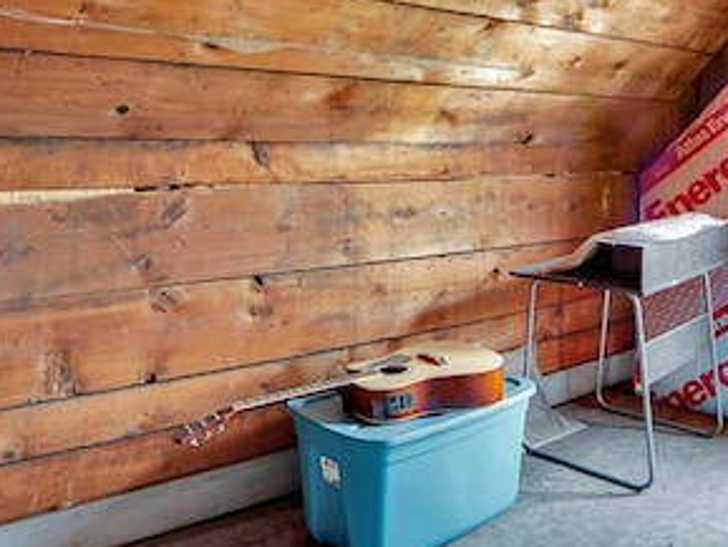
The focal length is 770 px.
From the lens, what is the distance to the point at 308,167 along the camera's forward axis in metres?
2.34

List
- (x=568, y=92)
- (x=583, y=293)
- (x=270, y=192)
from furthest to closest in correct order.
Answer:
(x=583, y=293)
(x=568, y=92)
(x=270, y=192)

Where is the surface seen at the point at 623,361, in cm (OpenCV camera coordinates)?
(116, 38, 350)

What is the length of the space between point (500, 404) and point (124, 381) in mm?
1016

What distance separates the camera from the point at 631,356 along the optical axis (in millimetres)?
3521

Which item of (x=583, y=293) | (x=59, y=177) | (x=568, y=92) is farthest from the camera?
(x=583, y=293)

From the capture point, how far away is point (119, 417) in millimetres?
2122

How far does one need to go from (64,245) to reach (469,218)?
1.42 metres

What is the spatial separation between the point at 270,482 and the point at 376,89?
122 cm

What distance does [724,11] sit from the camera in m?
2.75

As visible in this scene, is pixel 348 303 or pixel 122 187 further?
pixel 348 303

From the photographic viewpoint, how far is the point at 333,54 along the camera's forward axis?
2026mm

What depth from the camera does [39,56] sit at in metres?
1.68

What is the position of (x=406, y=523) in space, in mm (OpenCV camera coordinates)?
(110, 626, 2066)

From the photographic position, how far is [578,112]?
287 centimetres

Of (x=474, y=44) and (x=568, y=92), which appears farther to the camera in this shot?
(x=568, y=92)

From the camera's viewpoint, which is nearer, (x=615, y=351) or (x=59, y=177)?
(x=59, y=177)

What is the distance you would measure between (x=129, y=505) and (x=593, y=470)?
146 centimetres

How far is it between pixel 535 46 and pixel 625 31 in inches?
16.2

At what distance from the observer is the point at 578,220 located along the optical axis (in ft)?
10.5

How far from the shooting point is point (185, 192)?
83.4 inches

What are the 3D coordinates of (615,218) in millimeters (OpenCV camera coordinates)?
(1095, -250, 3348)

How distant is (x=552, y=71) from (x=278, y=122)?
3.27 ft
